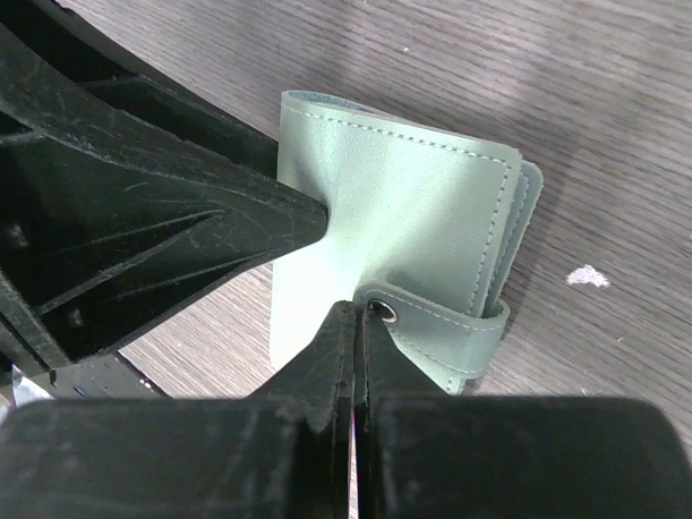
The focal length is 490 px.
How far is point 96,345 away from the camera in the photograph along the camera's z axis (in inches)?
5.17

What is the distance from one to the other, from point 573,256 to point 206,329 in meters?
0.174

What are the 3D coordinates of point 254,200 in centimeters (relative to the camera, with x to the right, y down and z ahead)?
(-2.4, -1.6, 13.2)

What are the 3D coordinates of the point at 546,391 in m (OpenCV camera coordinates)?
(0.063, 0.041, 0.150)

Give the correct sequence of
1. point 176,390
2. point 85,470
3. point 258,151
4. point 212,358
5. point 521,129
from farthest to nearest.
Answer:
point 176,390, point 212,358, point 258,151, point 521,129, point 85,470

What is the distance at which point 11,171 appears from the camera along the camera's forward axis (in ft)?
0.319

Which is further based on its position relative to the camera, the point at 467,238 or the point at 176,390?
the point at 176,390

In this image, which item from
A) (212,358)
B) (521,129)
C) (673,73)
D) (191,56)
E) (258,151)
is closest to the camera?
(673,73)

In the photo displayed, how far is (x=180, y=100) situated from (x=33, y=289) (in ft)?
0.194

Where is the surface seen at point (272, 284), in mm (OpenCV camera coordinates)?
(-27, 9, 183)

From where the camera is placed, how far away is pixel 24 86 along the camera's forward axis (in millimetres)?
81

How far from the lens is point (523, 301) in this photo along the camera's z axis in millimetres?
143

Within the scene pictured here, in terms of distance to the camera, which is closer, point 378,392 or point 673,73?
point 378,392

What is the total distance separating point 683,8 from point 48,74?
126 millimetres

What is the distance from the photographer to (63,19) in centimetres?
11.3

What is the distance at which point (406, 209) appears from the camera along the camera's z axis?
13.4cm

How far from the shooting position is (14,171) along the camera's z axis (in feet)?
0.320

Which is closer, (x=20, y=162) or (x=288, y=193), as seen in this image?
(x=20, y=162)

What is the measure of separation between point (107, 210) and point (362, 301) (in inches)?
2.84

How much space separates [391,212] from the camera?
13.8cm

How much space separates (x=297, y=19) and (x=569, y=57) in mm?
81

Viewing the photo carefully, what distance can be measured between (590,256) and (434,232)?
0.042 meters

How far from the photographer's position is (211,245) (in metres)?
0.138
